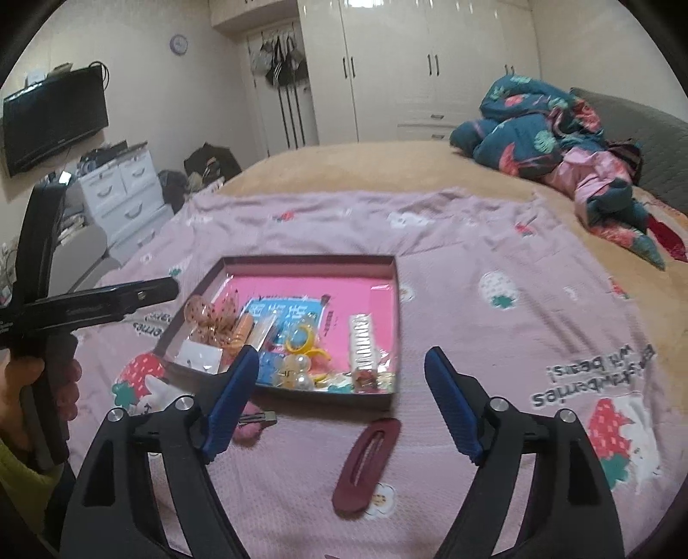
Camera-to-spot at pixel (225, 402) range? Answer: 79mm
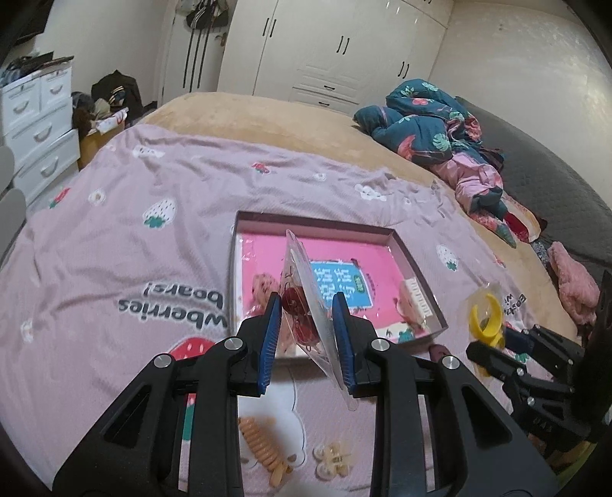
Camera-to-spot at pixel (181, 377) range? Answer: 62mm
